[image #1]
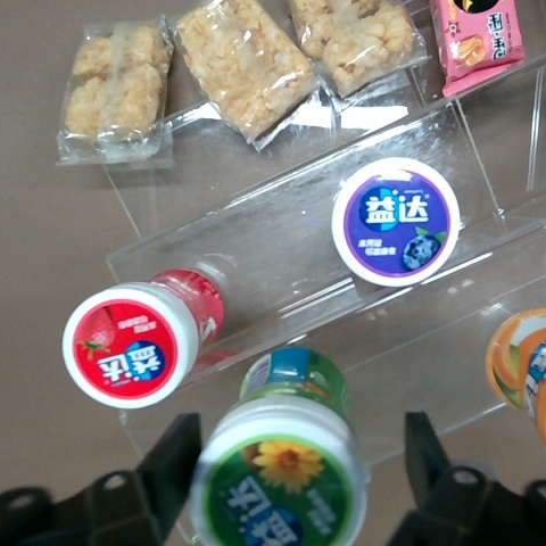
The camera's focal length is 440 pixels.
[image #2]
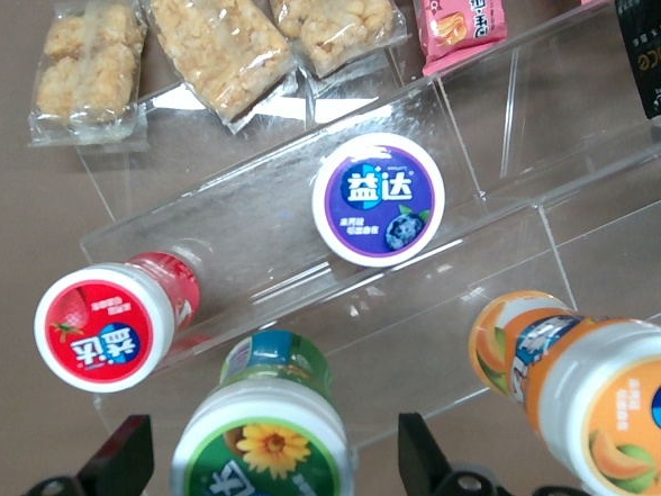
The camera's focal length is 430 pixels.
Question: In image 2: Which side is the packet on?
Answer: Left

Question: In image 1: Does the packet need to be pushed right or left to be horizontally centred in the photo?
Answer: Left

